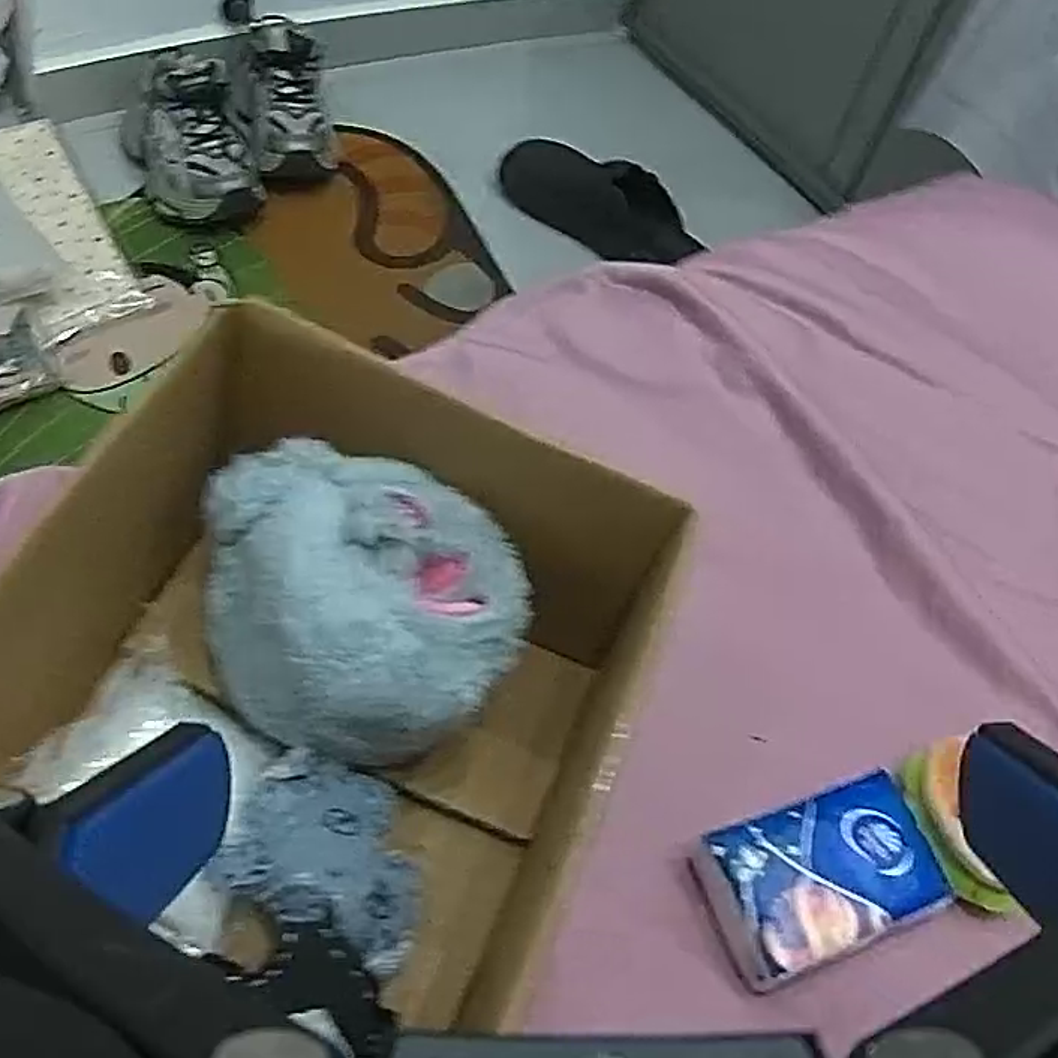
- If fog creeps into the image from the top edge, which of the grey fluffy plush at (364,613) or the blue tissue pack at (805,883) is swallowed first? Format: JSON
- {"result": "the grey fluffy plush"}
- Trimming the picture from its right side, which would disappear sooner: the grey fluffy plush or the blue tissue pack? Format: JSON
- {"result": "the blue tissue pack"}
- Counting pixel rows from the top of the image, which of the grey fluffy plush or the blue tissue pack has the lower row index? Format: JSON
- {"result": "the grey fluffy plush"}
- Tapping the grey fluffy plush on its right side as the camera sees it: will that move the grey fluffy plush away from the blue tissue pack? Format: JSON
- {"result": "yes"}
